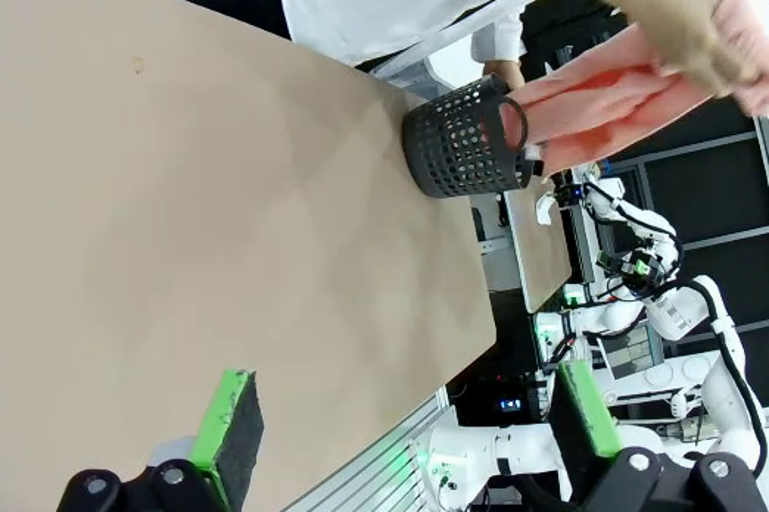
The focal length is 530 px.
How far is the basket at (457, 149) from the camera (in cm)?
100.3
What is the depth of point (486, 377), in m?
2.229
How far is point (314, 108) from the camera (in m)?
0.764
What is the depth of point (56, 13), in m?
0.390
